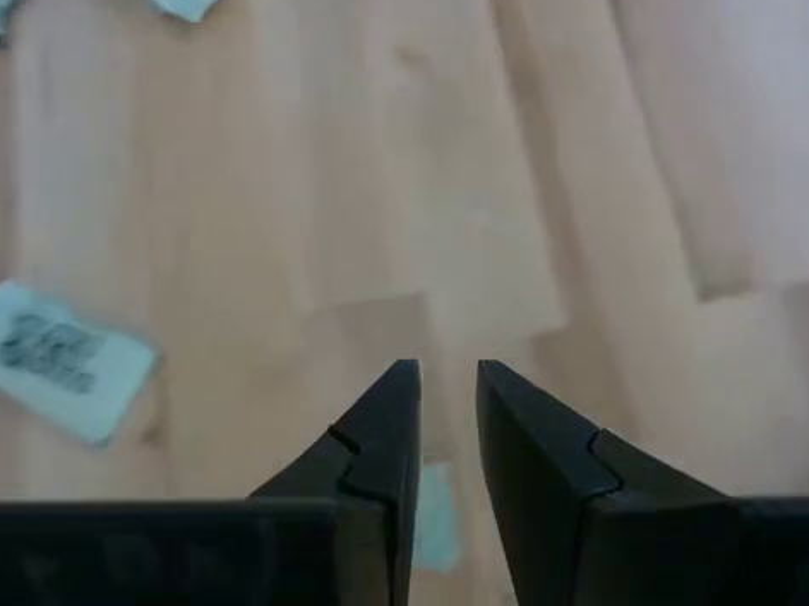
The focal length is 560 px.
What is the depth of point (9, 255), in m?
0.19
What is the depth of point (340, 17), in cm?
20.7
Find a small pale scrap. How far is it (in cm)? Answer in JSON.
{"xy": [436, 502], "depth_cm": 16.7}
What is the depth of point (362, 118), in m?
0.20
